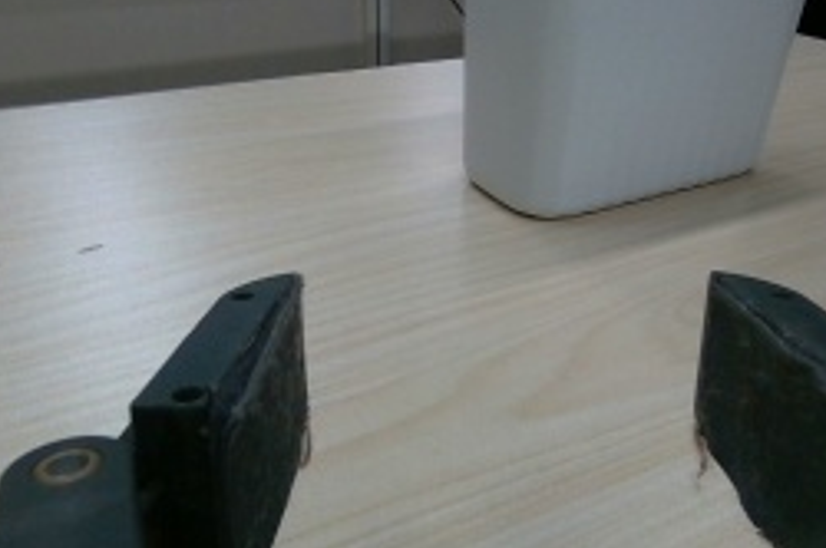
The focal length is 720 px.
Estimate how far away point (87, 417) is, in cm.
18.8
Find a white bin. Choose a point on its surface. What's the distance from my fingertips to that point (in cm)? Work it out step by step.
Where the fingertips would meet: at (507, 318), depth ≈ 11.4 cm
White bin: at (632, 11), depth ≈ 26.3 cm
Ahead = object depth - fingertip depth = 26.3 - 11.4 = 14.9 cm
Right of the fingertips ≈ 5.9 cm
Down from the fingertips ≈ -10.3 cm
Straight-line distance = √(ahead² + right² + down²) = √(14.9² + 5.9² + (-10.3)²) = 19.1 cm
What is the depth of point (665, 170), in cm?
31.4
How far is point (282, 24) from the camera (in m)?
1.555
